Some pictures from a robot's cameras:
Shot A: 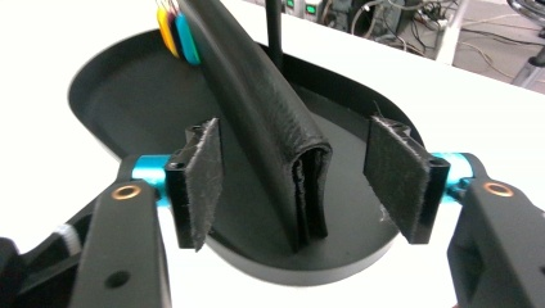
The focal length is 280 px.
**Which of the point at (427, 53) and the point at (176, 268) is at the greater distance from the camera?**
point at (427, 53)

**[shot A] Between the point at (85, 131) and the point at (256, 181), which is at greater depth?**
point at (85, 131)

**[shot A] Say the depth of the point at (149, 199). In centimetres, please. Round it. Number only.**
7

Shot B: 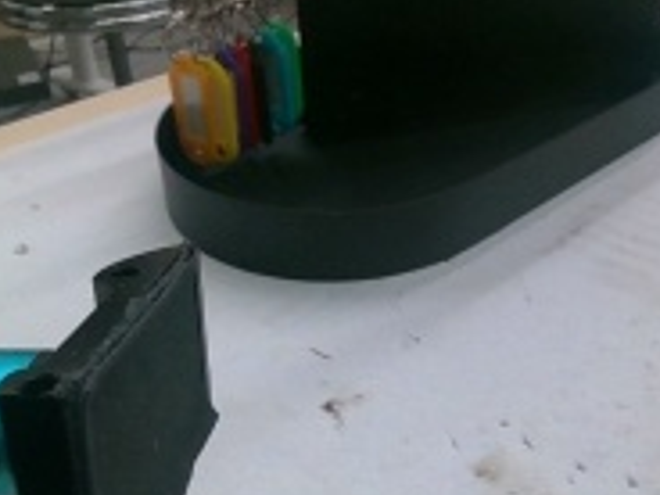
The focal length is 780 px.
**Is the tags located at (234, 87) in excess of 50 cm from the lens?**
no

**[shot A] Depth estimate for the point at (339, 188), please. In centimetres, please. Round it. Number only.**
19

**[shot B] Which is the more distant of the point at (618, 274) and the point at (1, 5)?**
point at (1, 5)

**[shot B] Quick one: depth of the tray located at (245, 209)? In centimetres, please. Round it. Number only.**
28

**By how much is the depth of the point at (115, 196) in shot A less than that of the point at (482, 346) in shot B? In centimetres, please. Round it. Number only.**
19

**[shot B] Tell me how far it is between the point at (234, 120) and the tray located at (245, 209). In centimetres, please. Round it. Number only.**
7

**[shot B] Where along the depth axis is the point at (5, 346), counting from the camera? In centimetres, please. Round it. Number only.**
27

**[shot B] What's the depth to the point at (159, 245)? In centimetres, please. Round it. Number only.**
32

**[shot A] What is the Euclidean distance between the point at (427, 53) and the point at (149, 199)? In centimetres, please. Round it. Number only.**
164

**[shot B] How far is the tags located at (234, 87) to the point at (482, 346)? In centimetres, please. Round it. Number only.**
15

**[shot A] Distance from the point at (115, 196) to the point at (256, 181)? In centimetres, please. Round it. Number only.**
13

